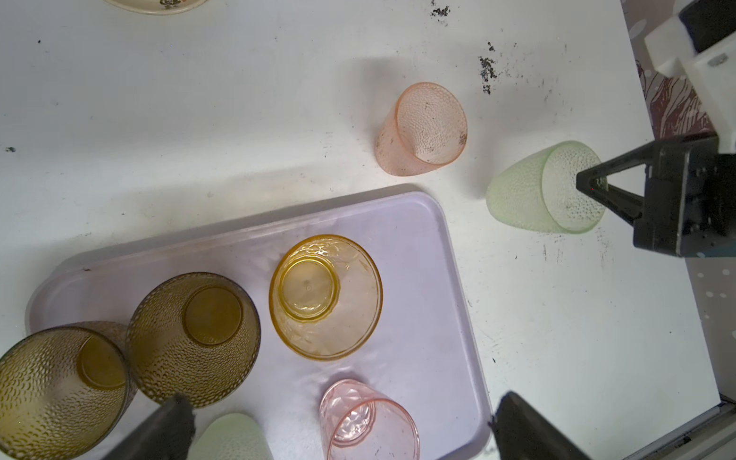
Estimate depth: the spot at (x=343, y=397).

The depth is 29.9 centimeters.

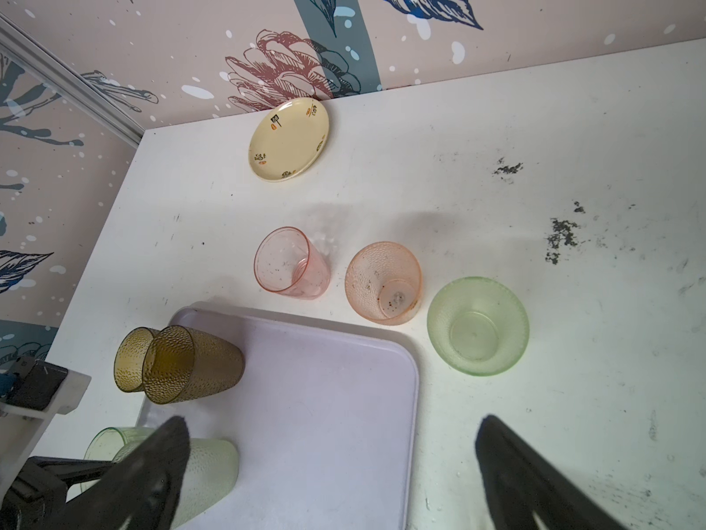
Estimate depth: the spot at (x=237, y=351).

The depth is 38.4 centimeters.

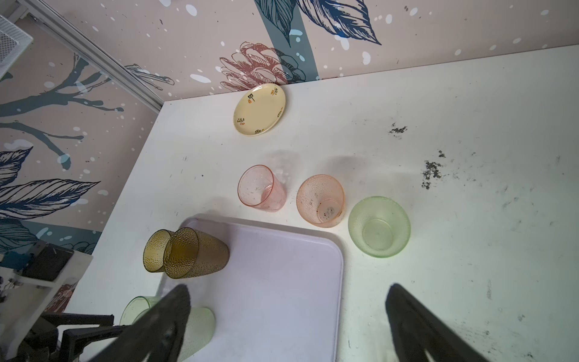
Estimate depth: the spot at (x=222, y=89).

The depth is 64.3 centimeters.

